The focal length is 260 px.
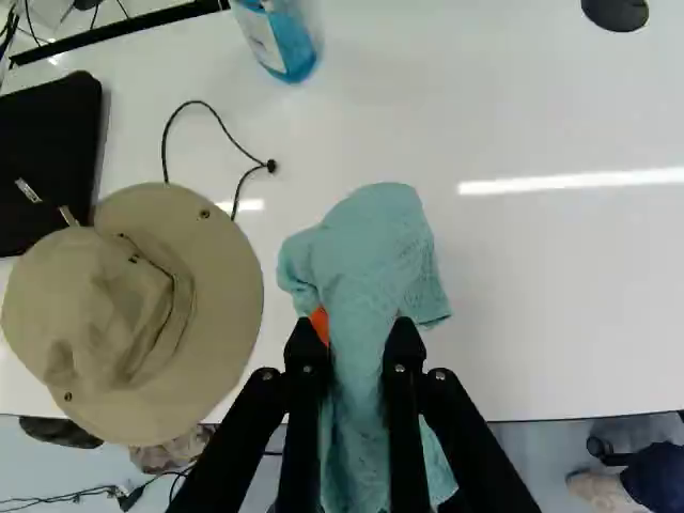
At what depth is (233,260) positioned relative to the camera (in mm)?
325

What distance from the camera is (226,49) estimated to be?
38.1 centimetres

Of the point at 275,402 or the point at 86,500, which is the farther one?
the point at 86,500

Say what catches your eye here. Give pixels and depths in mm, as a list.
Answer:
- green towel [375, 251]: 129 mm
- tan hat [140, 310]: 257 mm

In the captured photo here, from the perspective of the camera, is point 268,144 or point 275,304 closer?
point 275,304

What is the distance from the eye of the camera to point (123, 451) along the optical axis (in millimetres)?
1099

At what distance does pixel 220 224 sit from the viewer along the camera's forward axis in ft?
1.101

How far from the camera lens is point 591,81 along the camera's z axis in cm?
31.1

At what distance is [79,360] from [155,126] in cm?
33.1

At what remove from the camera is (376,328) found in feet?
0.384

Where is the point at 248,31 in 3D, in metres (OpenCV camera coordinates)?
(-0.121, -0.276, 0.299)

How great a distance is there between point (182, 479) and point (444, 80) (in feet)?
5.230

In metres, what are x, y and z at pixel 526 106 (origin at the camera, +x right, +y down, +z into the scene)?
(0.220, -0.198, 0.317)

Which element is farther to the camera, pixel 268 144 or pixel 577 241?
pixel 268 144

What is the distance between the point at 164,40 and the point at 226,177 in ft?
0.906

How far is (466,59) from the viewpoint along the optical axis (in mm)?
335

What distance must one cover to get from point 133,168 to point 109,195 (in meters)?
0.051

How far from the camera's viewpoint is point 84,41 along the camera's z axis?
0.419 m
